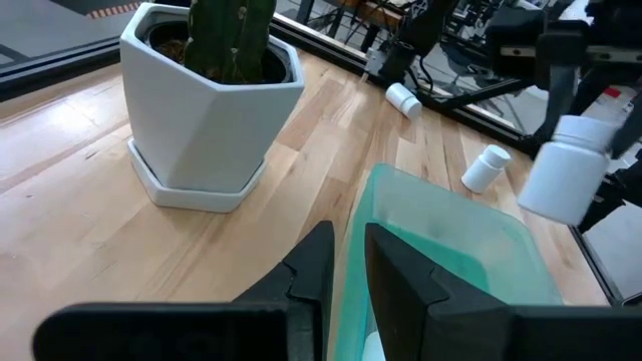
- Measure the gap from the fingertips to the bottle located at (489, 164). In cm, please. Return JSON.
- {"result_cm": 43.9}
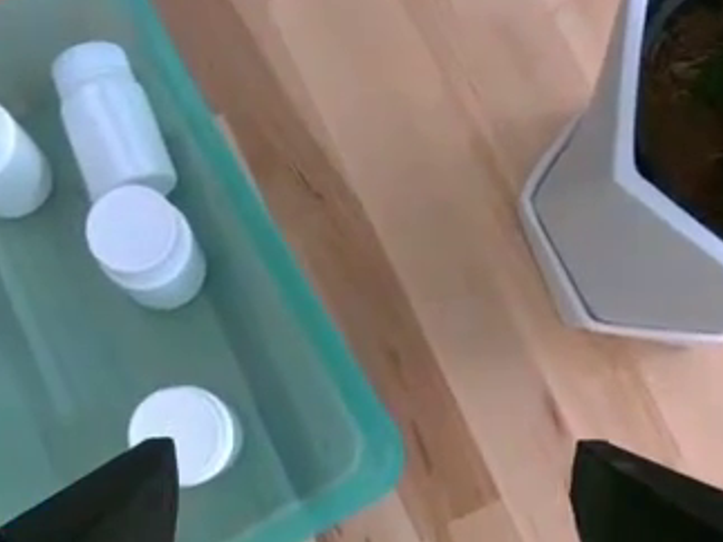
- Measure the gap from the fingertips to the white hexagonal pot located at (650, 281). In cm, please. Return JSON.
- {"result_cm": 19.3}
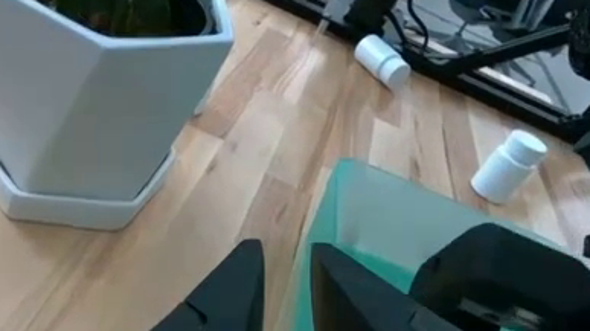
- Measure the gap from the fingertips to the bottle located at (509, 165). In cm, please. Return JSON.
- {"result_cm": 44.3}
